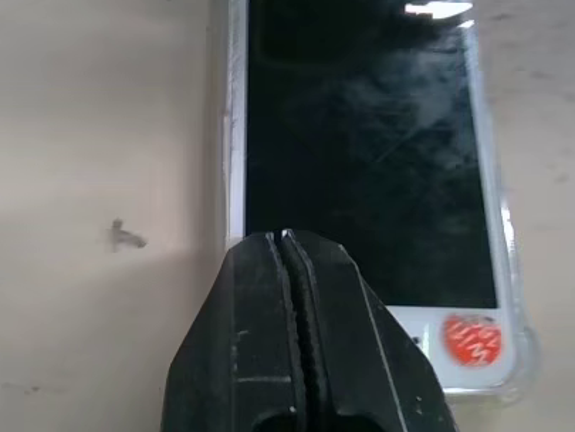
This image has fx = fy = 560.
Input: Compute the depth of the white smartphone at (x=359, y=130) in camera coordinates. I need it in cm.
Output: Roughly 12.1 cm.
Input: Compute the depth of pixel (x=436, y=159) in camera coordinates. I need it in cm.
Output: Roughly 12.2 cm.
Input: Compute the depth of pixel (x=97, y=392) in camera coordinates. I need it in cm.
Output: Roughly 10.0 cm.
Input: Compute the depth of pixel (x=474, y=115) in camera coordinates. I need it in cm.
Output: Roughly 12.7 cm.
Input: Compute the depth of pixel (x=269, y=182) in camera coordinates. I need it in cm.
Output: Roughly 11.5 cm.
